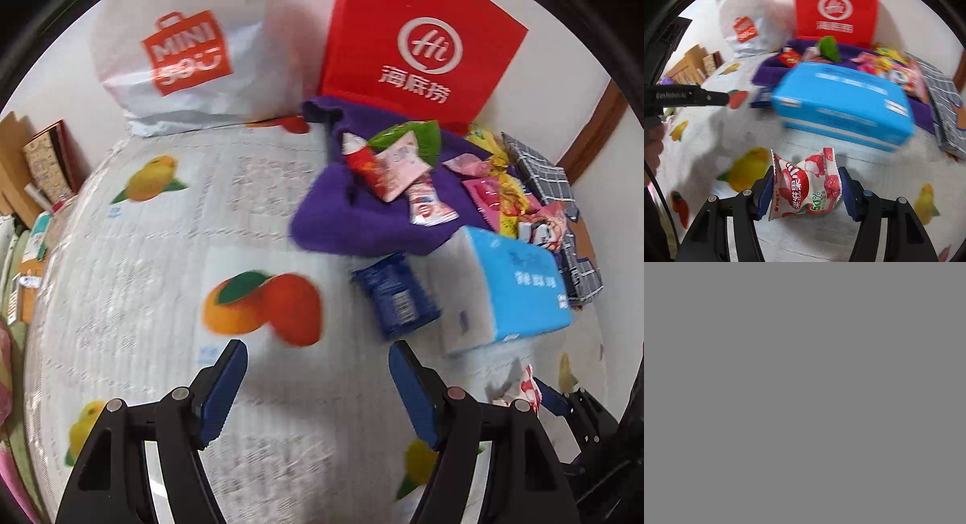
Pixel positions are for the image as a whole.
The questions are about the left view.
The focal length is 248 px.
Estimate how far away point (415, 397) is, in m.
0.08
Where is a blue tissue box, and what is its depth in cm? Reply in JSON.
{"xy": [512, 290], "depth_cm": 13.5}
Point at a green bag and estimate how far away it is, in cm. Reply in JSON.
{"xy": [414, 138], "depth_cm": 21.3}
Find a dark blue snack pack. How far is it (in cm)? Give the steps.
Location: (396, 298)
Edges: (377, 261), (415, 331)
Size in pixels = sqrt((415 - 377)^2 + (331 - 261)^2) = 80 px
True size: about 5.7 cm
Distance = focal length * true size / size in pixels = 248 * 5.7 / 80 = 17.7 cm
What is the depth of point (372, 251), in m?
0.18
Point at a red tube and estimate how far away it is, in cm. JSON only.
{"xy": [365, 162], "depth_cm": 19.2}
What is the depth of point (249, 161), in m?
0.22
